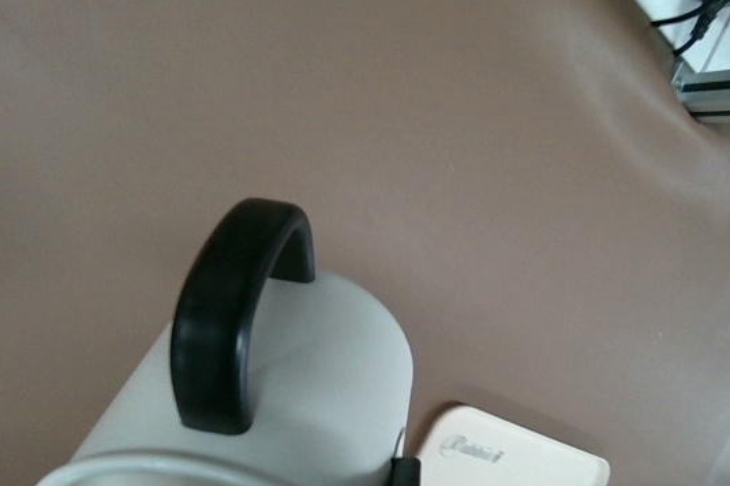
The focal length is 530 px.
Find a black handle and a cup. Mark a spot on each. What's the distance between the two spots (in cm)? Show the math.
Black handle: pixel (261, 240), depth ≈ 13.1 cm
Cup: pixel (299, 432), depth ≈ 13.8 cm
Difference across the image ≈ 5.0 cm
Depth difference = 13.8 - 13.1 = 0.7 cm
Straight-line distance = √(difference across the image² + depth difference²) = √(5.0² + 0.7²) = 5.0 cm
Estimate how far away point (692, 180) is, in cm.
62.7
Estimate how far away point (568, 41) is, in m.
0.495
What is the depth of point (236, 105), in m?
0.382
